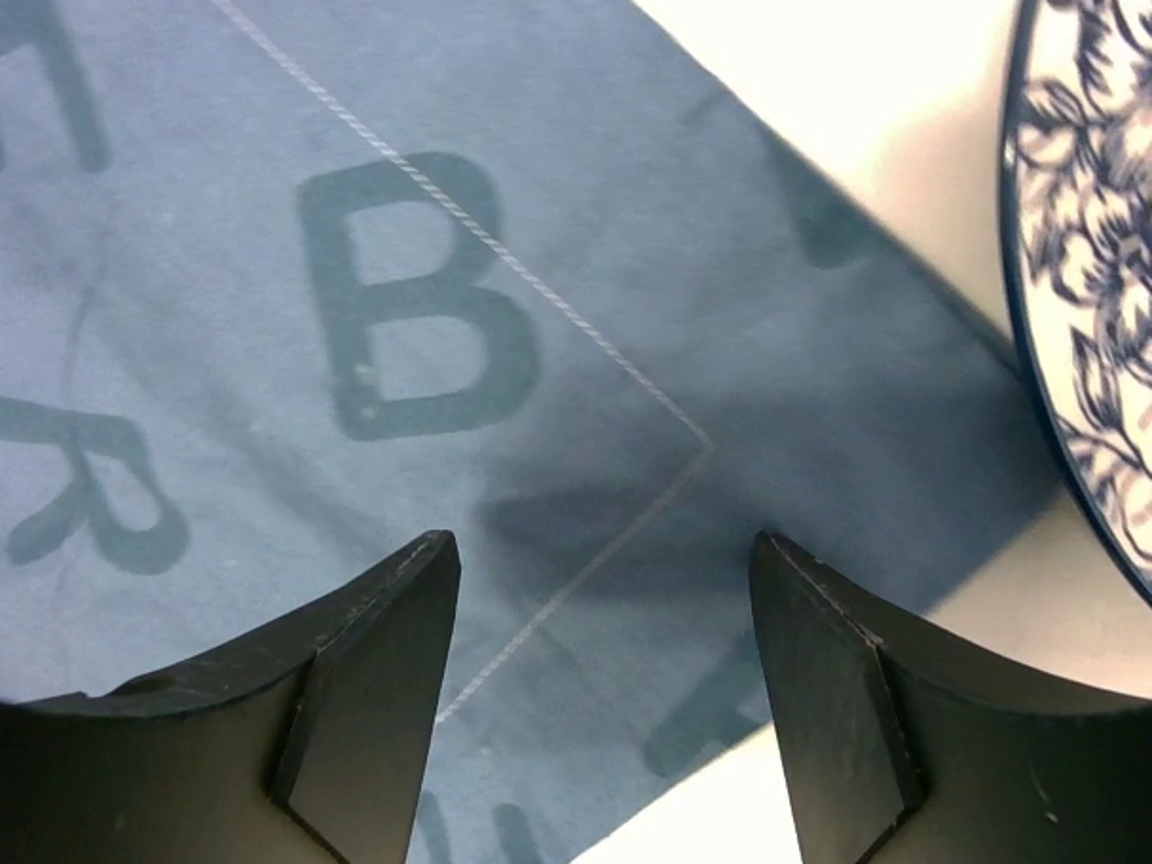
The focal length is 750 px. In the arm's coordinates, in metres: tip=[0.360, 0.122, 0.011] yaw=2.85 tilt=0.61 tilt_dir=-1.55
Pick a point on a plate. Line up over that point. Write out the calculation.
Plate: pixel (1139, 276)
Where the gripper would land: (606, 538)
Error right in the image ≈ 0.084 m
Error up in the image ≈ 0.053 m
Image right, in the arm's axes = (cos(yaw), sin(yaw)) = (cos(2.85), sin(2.85)) = (-0.958, 0.287)
Image up, in the arm's axes = (-sin(yaw), cos(yaw)) = (-0.287, -0.958)
Move = error right × image right + error up × image up = 0.084 × (-0.958, 0.287) + 0.053 × (-0.287, -0.958) = (-0.096, -0.027) m
Goal = tip + move = (0.360, 0.122) + (-0.096, -0.027) = (0.264, 0.095) m
Distance to move = √((-0.096)² + (-0.027)²) = 0.100 m
Lined up before moving (within 0.02 m)? 0.100 ≥ 0.02, so no
